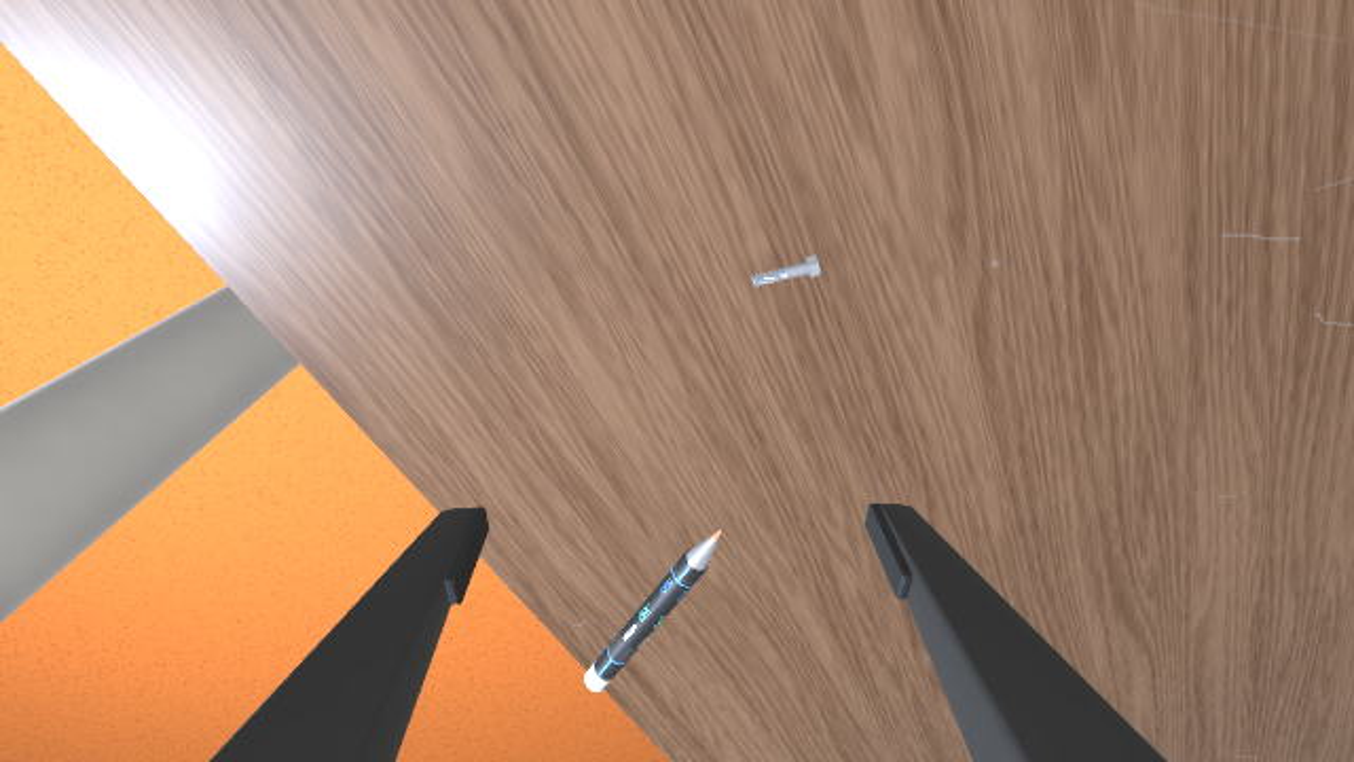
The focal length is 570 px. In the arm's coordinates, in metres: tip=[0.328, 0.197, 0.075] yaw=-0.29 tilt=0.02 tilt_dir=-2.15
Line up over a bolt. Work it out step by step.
Bolt: at (790, 271)
Where the gripper would land: (673, 305)
Offset right in the picture ~ 0.037 m
Offset up in the picture ~ 0.014 m
Picture right, in the arm's axes = (cos(yaw), sin(yaw)) = (cos(-0.29), sin(-0.29)) = (0.958, -0.286)
Picture up, in the arm's axes = (-sin(yaw), cos(yaw)) = (0.286, 0.958)
Move = offset right * picture right + offset up * picture up = 0.037 * (0.958, -0.286) + 0.014 * (0.286, 0.958) = (0.039, 0.003) m
New position = tip + move = (0.328, 0.197) + (0.039, 0.003) = (0.367, 0.200) m
Length of the move = sqrt(0.039**2 + 0.003**2) = 0.039 m
Lined up before the move (within 0.02 m)? 0.039 >= 0.02, so no
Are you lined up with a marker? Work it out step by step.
Marker: at (652, 612)
Where the gripper would land: (673, 305)
Offset right in the picture ~ -0.009 m
Offset up in the picture ~ -0.139 m
Picture right, in the arm's axes = (cos(yaw), sin(yaw)) = (cos(-0.29), sin(-0.29)) = (0.958, -0.286)
Picture up, in the arm's axes = (-sin(yaw), cos(yaw)) = (0.286, 0.958)
Move = offset right * picture right + offset up * picture up = -0.009 * (0.958, -0.286) + (-0.139) * (0.286, 0.958) = (-0.048, -0.131) m
New position = tip + move = (0.328, 0.197) + (-0.048, -0.131) = (0.280, 0.066) m
Length of the move = sqrt((-0.048)**2 + (-0.131)**2) = 0.140 m
Lined up (within 0.02 m)? 0.140 >= 0.02, so no
